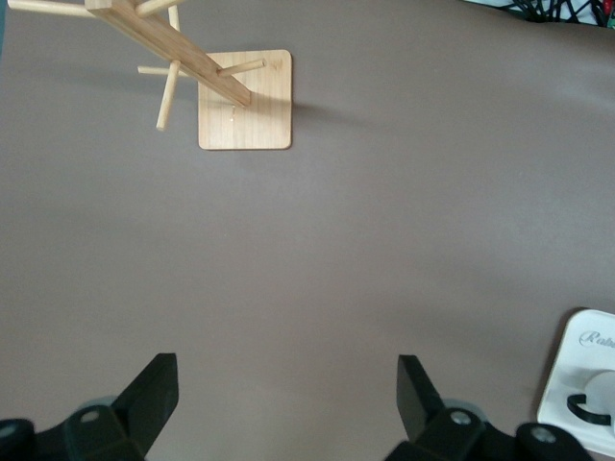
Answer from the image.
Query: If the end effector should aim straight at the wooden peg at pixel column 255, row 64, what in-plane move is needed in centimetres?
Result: Correction is 6.1 cm left and 25.1 cm up.
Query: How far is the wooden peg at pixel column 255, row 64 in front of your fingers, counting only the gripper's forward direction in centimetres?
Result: 33.1 cm forward.
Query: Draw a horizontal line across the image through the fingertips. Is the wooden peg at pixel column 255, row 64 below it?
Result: No.
